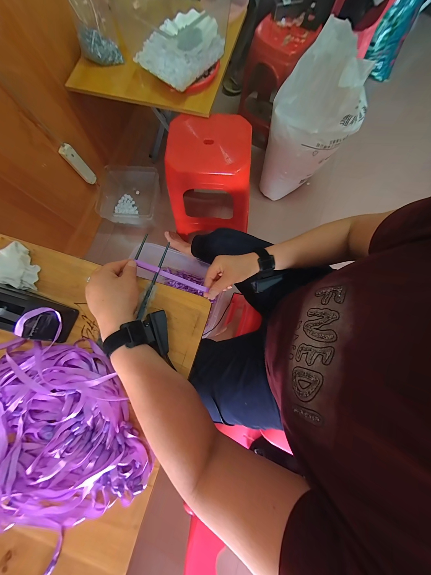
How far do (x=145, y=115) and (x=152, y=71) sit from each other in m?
0.461

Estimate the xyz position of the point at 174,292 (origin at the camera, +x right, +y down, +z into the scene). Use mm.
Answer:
(-75, 9, 346)

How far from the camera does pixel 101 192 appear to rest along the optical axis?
106.4cm

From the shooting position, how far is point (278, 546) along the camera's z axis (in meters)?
0.168

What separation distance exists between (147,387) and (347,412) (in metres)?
0.228

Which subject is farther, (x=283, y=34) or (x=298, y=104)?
(x=283, y=34)

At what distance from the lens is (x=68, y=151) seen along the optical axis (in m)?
0.844

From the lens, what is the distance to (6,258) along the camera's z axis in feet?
1.157

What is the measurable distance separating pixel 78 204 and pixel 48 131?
0.995 ft

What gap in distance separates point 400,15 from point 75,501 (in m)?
2.452

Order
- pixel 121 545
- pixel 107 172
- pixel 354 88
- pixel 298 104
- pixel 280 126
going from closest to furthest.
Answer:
pixel 121 545, pixel 354 88, pixel 298 104, pixel 280 126, pixel 107 172

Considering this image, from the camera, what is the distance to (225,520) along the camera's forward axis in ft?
0.655

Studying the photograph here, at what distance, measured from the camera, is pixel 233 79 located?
4.517ft

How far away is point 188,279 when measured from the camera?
3.541 ft

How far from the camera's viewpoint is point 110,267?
30.5 centimetres

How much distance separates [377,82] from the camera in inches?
54.50

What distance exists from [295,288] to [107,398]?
39.0 cm

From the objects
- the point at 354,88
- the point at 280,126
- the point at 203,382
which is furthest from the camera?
the point at 280,126

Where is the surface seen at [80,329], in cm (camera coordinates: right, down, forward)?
(-24.0, 7.6, 33.6)

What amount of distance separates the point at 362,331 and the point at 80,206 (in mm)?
1295

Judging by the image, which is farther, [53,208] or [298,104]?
[53,208]

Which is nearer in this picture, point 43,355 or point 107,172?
point 43,355

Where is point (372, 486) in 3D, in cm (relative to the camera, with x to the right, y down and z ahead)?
(12.6, 16.0, 15.2)
